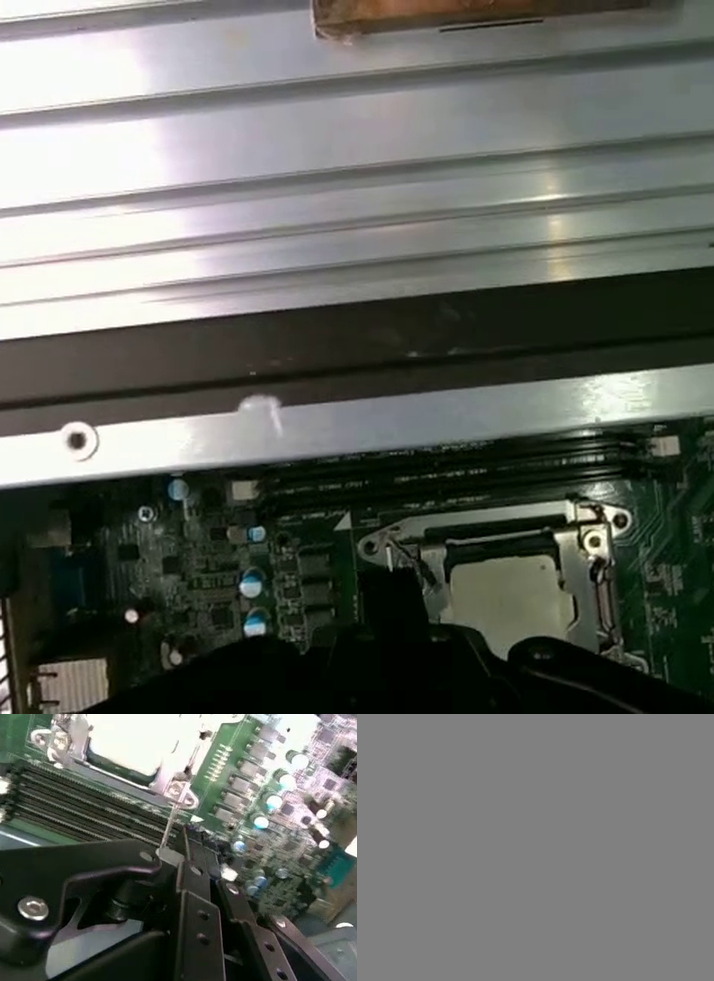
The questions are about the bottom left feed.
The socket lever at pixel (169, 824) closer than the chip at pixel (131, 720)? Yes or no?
no
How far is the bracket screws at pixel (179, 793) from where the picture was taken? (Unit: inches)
about 8.0 inches
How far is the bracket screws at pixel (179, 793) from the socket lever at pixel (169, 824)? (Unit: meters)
about 0.022 meters
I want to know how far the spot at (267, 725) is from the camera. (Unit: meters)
about 0.190 meters
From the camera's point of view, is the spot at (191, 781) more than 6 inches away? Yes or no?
yes
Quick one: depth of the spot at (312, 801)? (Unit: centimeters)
about 21.1 centimeters
